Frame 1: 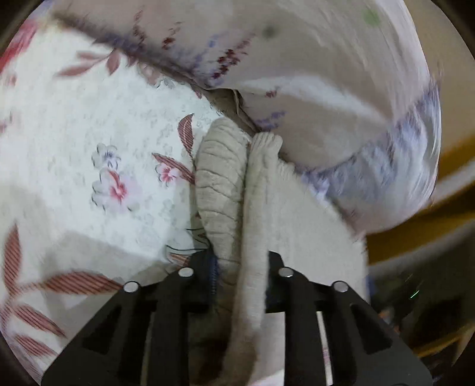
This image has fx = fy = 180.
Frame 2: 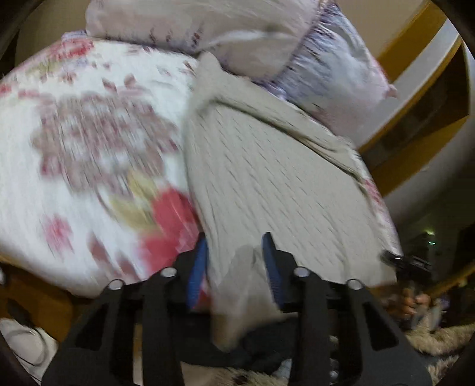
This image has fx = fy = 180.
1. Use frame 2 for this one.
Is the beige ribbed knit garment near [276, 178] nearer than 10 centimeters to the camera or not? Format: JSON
{"answer": false}
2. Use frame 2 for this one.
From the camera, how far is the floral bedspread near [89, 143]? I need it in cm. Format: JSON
{"answer_cm": 9.8}
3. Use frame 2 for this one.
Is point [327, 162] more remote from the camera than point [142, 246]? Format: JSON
{"answer": true}
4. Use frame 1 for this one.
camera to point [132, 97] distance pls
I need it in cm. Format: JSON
{"answer_cm": 9.8}
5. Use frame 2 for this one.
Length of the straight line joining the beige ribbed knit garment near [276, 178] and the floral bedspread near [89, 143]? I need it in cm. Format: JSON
{"answer_cm": 17.8}
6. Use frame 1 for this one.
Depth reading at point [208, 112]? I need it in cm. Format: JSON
{"answer_cm": 15.2}
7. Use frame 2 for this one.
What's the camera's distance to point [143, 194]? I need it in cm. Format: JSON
{"answer_cm": 10.5}
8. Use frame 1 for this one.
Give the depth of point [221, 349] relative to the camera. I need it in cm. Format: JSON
{"answer_cm": 7.5}
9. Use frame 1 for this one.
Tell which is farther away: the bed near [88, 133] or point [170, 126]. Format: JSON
{"answer": "point [170, 126]"}
